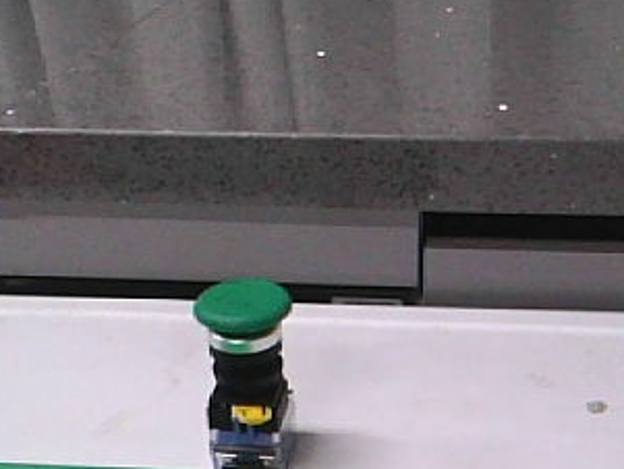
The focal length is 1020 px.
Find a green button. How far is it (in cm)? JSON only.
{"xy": [241, 310], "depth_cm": 38.9}
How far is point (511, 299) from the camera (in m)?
0.553
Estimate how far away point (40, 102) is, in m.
0.560
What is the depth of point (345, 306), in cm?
55.2
